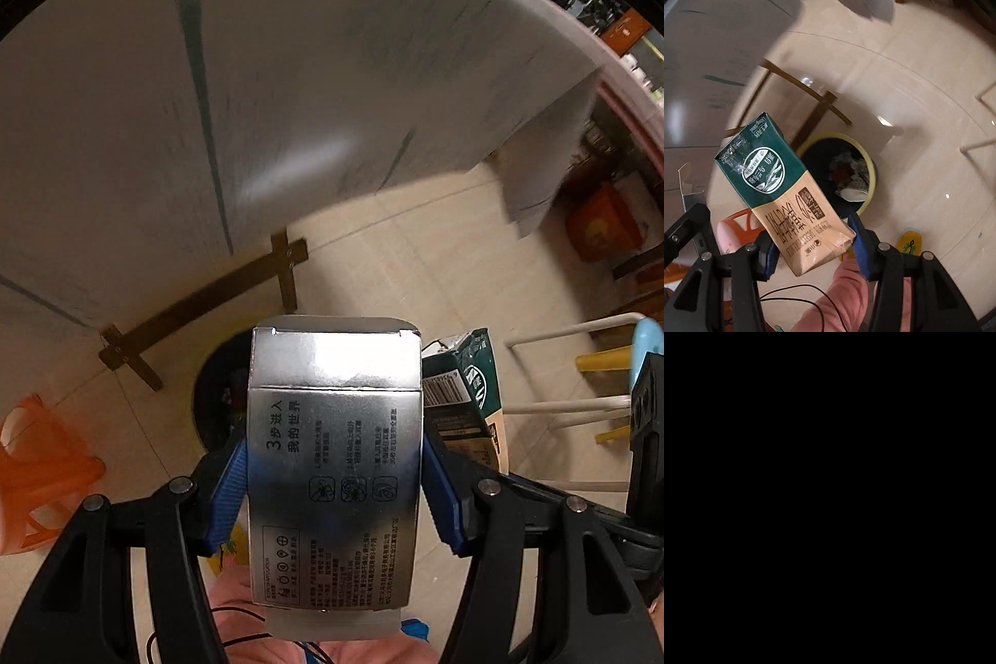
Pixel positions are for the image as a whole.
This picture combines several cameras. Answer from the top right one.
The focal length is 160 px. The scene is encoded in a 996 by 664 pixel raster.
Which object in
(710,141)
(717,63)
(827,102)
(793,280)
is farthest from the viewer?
(793,280)

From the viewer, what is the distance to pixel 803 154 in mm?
427

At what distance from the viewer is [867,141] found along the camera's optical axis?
0.585m

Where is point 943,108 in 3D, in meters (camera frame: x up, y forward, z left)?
(0.224, 0.451, -0.438)

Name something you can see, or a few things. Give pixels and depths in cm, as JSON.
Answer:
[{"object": "bin", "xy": [869, 163], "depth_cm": 34.0}]

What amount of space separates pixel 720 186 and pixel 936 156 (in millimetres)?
1485

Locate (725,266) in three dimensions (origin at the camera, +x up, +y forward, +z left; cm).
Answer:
(-5.2, 5.5, 5.3)

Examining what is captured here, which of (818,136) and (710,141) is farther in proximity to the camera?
(818,136)

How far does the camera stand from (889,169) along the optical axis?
0.547 metres

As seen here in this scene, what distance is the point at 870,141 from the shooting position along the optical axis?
0.580 metres

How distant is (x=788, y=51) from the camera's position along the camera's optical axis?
31.39 inches

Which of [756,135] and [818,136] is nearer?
[756,135]

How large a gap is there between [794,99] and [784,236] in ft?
2.629

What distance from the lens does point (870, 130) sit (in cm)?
58.1

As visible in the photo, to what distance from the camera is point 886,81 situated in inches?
21.64

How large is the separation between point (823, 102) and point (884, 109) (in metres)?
0.242

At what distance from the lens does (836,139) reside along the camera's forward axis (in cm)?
40.6

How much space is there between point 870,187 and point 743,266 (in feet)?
1.011
